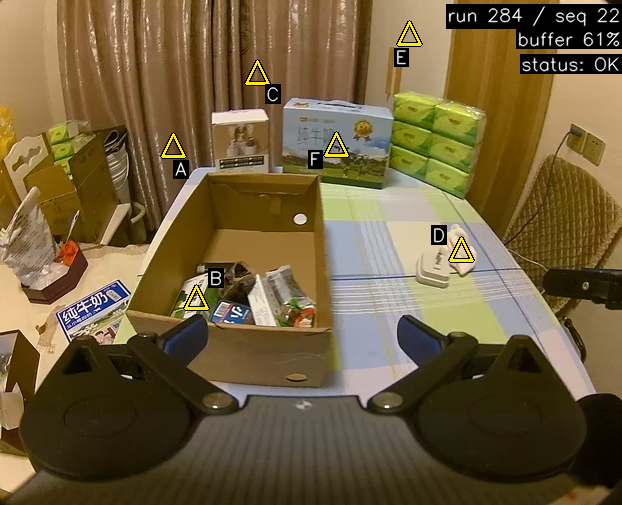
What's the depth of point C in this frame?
131.7 cm.
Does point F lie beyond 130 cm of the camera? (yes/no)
No
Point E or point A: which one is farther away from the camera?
I'd go with point A.
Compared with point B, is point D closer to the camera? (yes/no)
No
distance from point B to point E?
112.8 cm
